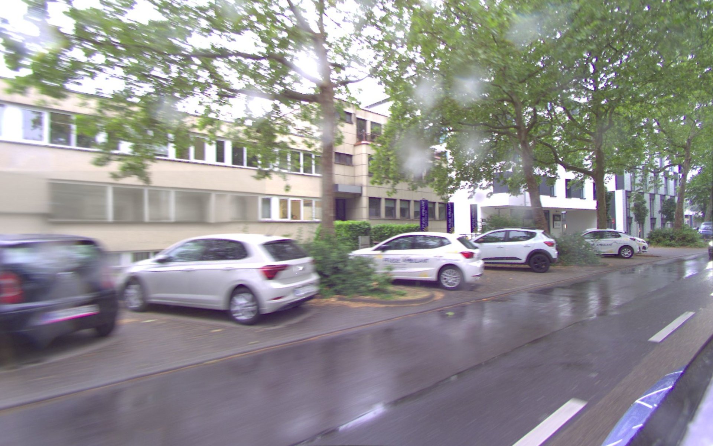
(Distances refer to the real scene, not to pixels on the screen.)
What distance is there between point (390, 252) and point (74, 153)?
1382 cm

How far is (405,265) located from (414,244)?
60cm

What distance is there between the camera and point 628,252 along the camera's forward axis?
734 inches

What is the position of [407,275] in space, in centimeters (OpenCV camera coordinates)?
(151, 149, 994)

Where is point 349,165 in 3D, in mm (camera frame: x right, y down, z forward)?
(-143, -3517, 25119)

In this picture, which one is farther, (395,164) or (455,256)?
(395,164)

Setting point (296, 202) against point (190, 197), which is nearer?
point (190, 197)

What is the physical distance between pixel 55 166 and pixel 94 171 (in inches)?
50.2

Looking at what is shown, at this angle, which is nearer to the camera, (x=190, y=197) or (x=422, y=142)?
(x=422, y=142)

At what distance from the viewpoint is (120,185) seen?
53.1ft

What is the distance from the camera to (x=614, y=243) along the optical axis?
1887 centimetres

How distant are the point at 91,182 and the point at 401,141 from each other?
42.9 ft

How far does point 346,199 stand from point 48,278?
72.2 feet

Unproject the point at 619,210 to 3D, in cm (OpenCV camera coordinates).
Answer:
(3642, -111, 5005)

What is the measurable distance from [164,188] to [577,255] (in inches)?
726

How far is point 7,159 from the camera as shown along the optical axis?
13.8 meters

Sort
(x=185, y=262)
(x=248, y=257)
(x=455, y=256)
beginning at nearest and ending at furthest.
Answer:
(x=248, y=257), (x=185, y=262), (x=455, y=256)

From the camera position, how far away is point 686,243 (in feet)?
93.7

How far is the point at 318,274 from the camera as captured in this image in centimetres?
726

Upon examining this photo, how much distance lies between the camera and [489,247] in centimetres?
1367

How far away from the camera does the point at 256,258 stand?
613cm

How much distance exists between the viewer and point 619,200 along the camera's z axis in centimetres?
5008

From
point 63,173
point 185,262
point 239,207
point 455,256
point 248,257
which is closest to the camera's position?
point 248,257
